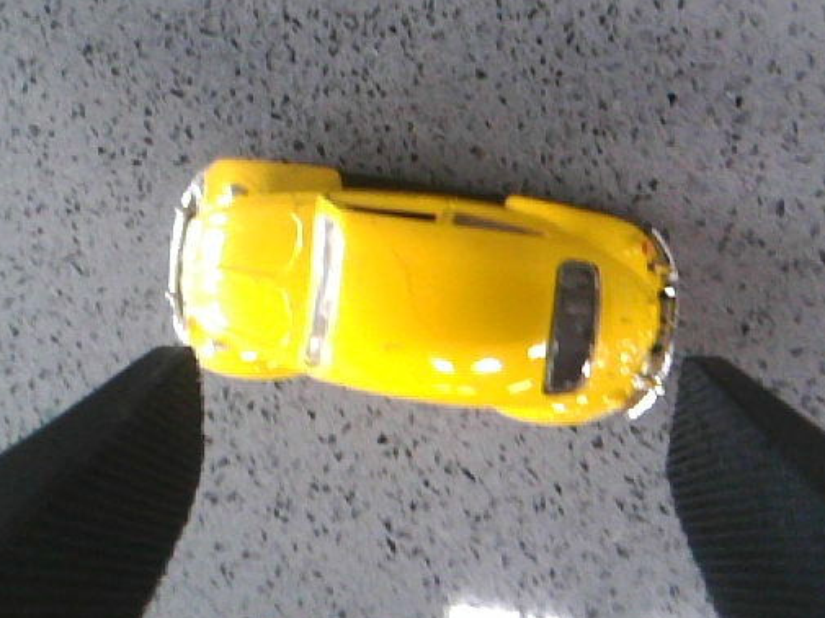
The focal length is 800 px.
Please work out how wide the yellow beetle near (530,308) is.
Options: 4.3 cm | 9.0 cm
4.3 cm
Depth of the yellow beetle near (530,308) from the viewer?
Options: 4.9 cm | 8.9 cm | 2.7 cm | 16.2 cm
16.2 cm
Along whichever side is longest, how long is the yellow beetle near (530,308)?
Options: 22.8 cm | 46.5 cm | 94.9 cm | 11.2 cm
11.2 cm
